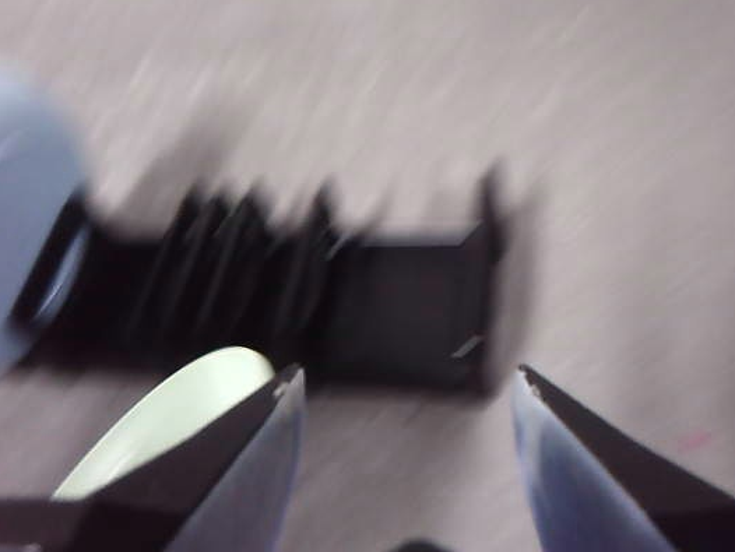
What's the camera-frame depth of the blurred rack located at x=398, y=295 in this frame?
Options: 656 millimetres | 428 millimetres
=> 428 millimetres
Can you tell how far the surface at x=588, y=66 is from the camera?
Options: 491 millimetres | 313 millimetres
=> 491 millimetres
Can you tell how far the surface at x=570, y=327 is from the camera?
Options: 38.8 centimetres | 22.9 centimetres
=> 38.8 centimetres
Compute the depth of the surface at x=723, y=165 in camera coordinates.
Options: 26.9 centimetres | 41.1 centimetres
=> 41.1 centimetres
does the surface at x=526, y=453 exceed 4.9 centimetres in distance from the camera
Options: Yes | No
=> Yes
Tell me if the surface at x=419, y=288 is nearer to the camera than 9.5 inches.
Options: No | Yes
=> No
